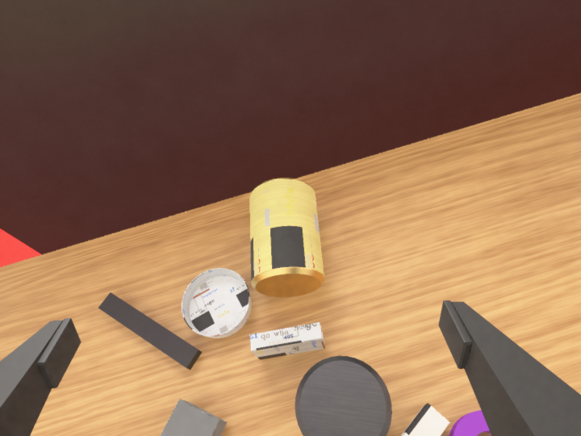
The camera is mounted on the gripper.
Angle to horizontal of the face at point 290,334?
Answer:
0°
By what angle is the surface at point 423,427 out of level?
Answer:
0°
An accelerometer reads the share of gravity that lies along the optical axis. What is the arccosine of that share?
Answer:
30°
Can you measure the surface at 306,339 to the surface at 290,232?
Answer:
4 inches
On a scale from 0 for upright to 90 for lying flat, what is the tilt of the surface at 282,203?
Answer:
85°
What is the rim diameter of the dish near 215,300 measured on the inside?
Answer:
3 inches
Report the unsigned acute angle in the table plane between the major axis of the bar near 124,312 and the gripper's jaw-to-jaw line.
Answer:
33°
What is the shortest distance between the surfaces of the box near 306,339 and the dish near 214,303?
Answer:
1 inch
